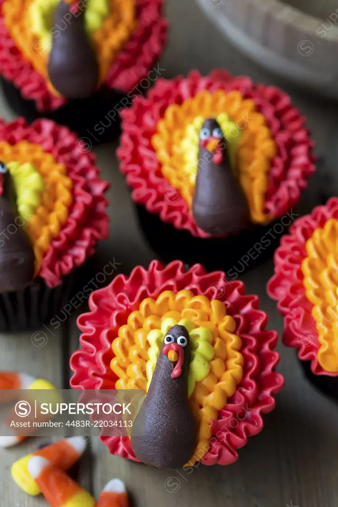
Operator: Would you say the turkey cupcake at (180, 362) is behind the dark cupcake base at (211, 249), depth-wise, from the camera's view? Answer yes or no.
Robot: No.
Operator: The candy corn at (54, 456): less than 0.3m from camera? Answer yes or no.
Robot: No.
Operator: Need the closer of the surface at (247, 6) and the surface at (20, 20) to the camera.
Robot: The surface at (247, 6).
Operator: the depth at the surface at (233, 189)?
Robot: 0.365m.
Operator: Looking at this photo, what's the depth of the surface at (260, 147)?
Robot: 0.380m.
Operator: In three-dimensional space, how far apart are the dark cupcake base at (211, 249) and the turkey cupcake at (180, 362)?
Robot: 0.079m.
